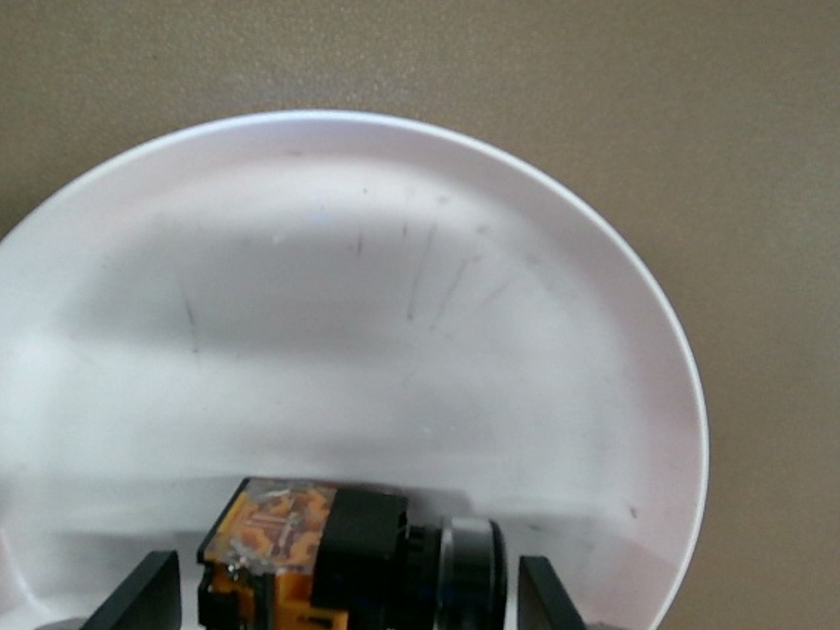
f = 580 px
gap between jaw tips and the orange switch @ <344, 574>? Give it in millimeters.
43 mm

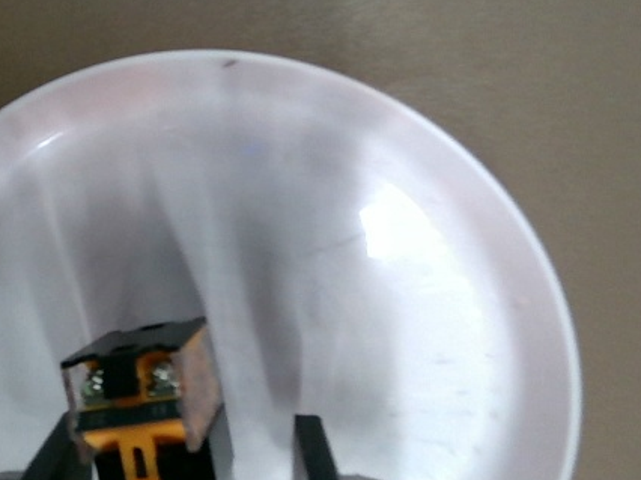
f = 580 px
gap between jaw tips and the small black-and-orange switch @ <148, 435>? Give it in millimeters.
36 mm

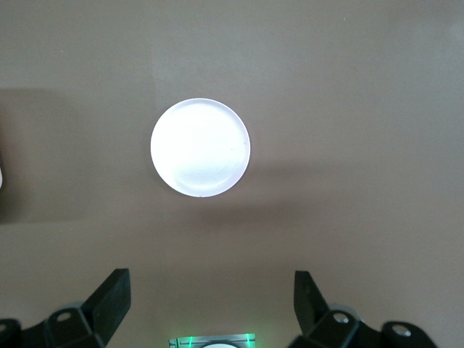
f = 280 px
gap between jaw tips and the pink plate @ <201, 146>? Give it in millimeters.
393 mm

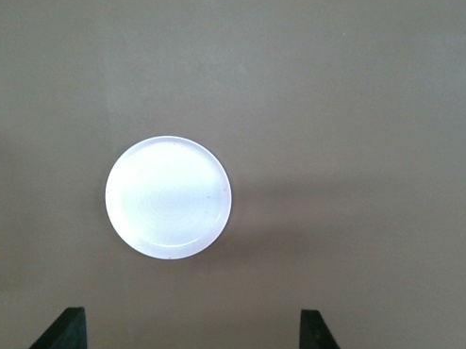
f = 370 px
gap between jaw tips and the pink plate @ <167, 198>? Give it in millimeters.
395 mm

